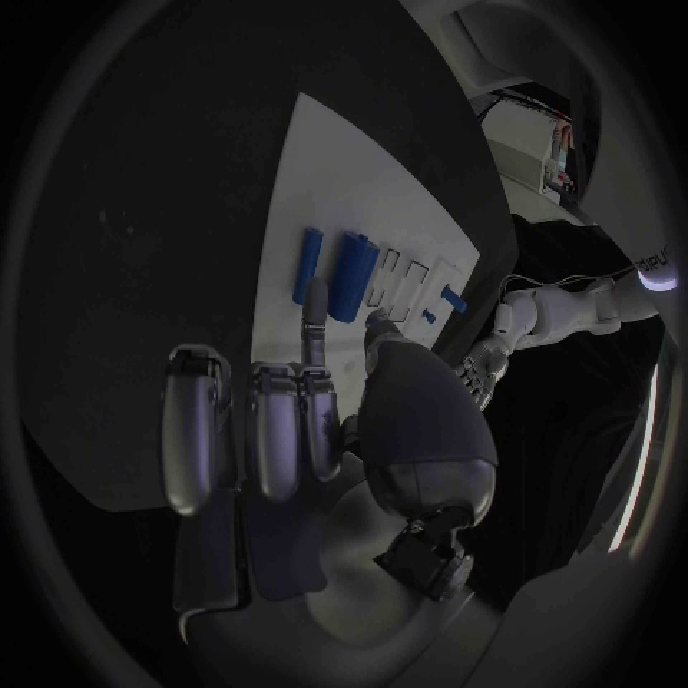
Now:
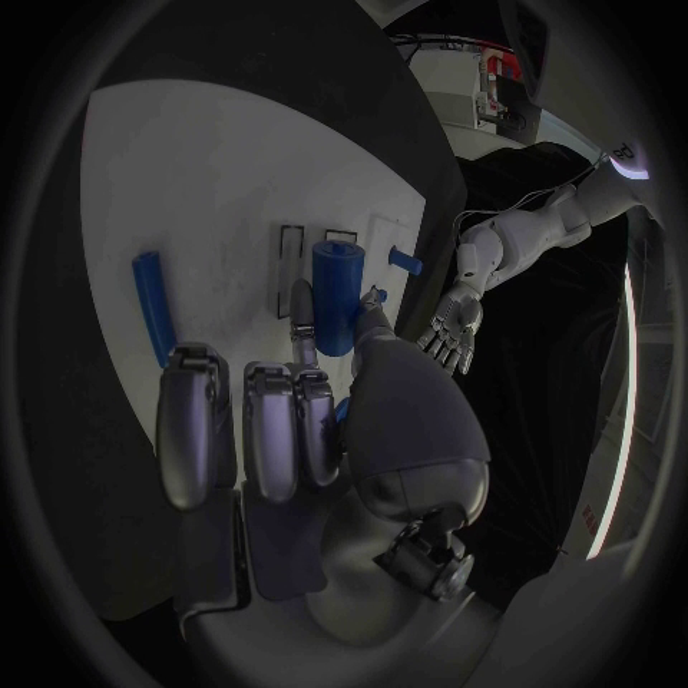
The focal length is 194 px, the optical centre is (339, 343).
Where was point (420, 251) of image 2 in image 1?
[467, 294]
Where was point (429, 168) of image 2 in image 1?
[488, 229]
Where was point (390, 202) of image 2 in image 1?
[453, 251]
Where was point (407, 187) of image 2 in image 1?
[468, 241]
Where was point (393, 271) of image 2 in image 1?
[442, 303]
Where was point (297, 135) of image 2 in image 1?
[408, 189]
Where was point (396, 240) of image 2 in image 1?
[450, 280]
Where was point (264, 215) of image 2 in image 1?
[377, 235]
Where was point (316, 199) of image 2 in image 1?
[407, 236]
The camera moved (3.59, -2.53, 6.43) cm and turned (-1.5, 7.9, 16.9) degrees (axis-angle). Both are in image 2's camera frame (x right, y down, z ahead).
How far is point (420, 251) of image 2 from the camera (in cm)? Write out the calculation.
In image 1: (467, 294)
Lens distortion: too large to triangulate
Depth ≈ 34.7 cm
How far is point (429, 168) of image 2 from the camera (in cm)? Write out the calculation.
In image 1: (488, 229)
Lens distortion: too large to triangulate
Depth ≈ 25.5 cm
